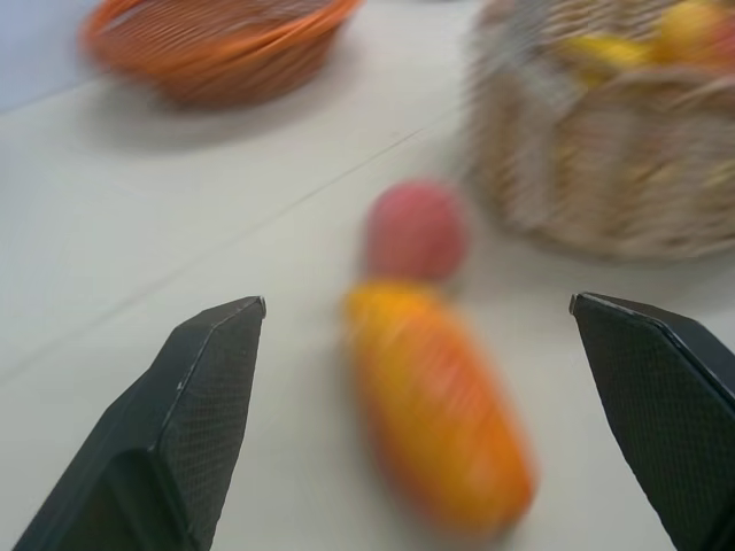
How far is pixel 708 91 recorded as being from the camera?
165mm

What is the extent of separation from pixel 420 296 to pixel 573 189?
0.094 meters

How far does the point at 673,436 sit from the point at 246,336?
0.244 feet

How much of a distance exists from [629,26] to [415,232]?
232 mm

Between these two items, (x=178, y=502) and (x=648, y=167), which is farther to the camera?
(x=648, y=167)

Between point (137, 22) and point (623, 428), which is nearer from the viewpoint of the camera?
point (623, 428)

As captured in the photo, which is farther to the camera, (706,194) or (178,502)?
(706,194)

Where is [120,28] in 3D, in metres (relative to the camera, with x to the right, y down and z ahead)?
(-0.232, -0.235, 0.420)

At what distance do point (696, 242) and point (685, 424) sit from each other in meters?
0.177

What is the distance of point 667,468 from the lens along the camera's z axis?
0.069 meters

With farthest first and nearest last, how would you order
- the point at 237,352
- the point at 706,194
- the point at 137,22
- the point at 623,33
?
the point at 137,22
the point at 623,33
the point at 706,194
the point at 237,352

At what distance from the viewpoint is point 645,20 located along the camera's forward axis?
0.303 meters

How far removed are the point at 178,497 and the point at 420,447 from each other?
3.92 inches

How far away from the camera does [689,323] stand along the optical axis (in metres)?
0.073

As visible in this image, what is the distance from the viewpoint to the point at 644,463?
2.94 inches

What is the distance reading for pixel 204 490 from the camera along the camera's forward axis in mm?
66

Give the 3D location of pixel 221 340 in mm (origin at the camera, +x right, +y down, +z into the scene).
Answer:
(-25, 11, 76)

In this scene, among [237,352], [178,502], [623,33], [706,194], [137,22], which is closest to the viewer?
[178,502]

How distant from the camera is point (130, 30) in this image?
418mm

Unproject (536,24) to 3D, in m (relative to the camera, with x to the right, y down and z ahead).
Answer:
(0.074, -0.110, 0.194)

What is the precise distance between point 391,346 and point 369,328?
1.6 cm

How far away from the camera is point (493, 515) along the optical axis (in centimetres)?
13.8

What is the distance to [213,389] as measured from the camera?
0.231 ft
